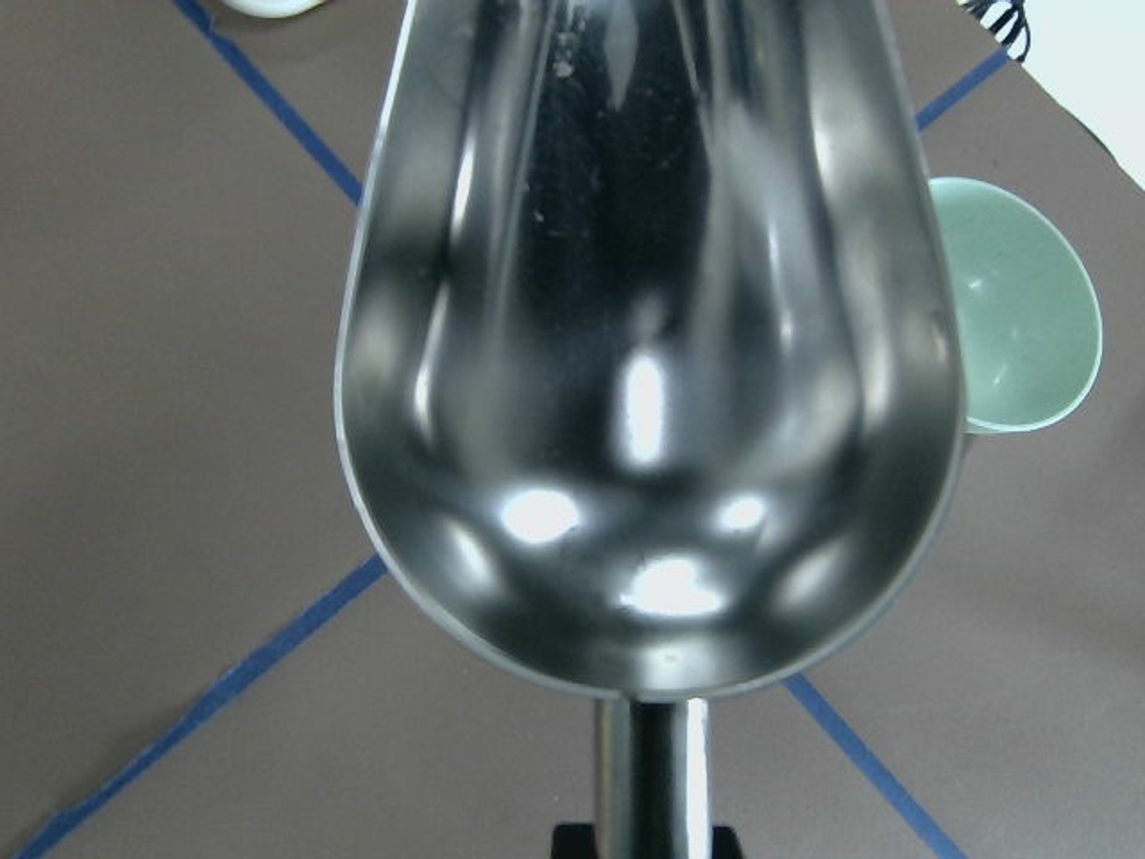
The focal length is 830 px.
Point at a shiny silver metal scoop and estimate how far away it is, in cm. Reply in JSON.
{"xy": [650, 376], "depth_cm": 14.4}
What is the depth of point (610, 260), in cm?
14.6
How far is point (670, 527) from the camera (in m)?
0.14
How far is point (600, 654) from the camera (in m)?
0.12
